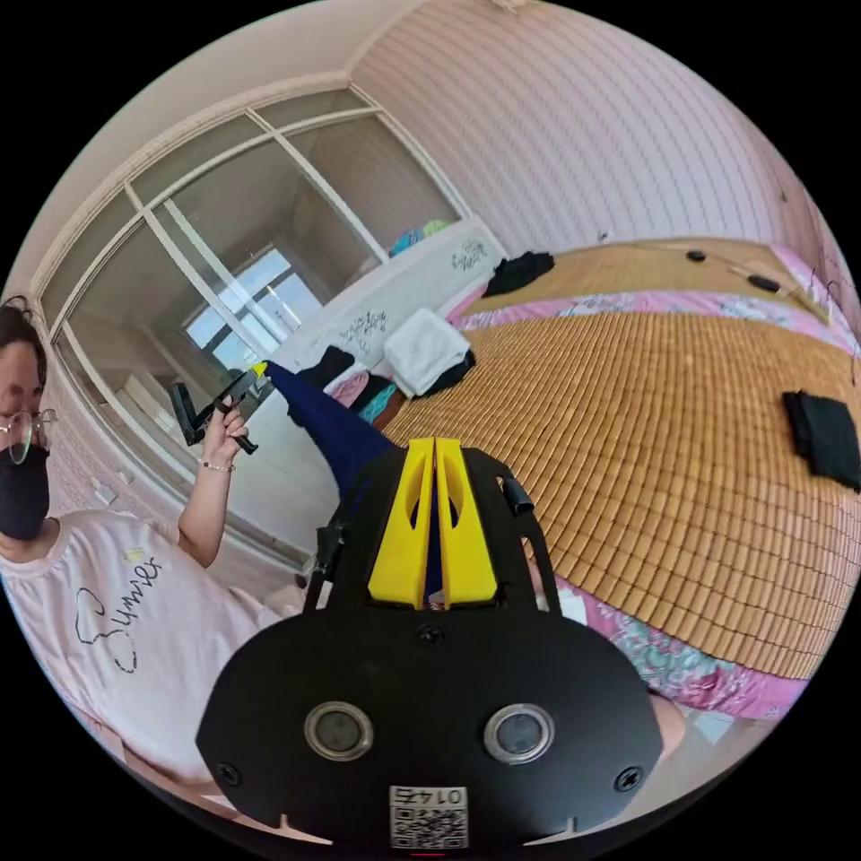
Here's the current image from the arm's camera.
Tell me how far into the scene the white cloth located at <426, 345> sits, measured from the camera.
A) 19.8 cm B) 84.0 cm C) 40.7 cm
B) 84.0 cm
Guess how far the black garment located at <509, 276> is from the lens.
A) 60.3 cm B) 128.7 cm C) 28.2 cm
B) 128.7 cm
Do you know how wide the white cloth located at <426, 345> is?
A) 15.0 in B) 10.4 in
B) 10.4 in
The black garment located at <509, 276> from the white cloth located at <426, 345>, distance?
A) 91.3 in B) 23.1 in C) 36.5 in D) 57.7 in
C) 36.5 in
